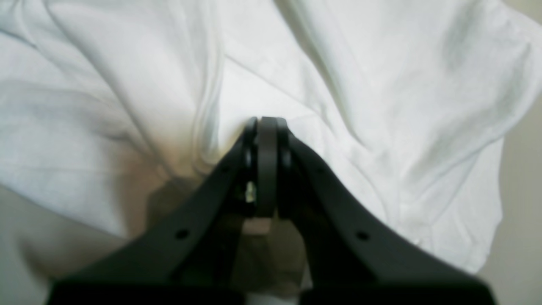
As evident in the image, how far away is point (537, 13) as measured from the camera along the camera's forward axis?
135 millimetres

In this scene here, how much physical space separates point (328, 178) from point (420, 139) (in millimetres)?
82

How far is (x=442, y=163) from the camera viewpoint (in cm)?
12.6

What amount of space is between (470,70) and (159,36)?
0.169 meters

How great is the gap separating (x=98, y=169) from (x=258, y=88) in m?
0.089

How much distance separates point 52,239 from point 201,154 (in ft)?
0.272

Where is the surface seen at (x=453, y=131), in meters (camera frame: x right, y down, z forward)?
(0.101, -0.012, 0.129)

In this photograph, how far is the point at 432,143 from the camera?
129mm

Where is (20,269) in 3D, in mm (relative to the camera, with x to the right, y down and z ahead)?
(-120, 56, 108)

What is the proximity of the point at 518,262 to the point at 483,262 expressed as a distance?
0.081ft

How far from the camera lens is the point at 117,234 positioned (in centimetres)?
11.4

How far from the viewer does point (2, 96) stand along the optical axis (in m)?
0.106

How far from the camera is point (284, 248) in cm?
11.4

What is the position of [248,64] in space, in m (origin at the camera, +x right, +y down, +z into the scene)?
(-0.012, -0.046, 0.122)

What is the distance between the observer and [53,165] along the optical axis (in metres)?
0.109

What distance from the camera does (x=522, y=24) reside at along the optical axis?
129mm

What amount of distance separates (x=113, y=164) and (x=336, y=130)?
11.3cm

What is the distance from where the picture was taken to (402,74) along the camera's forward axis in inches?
5.06
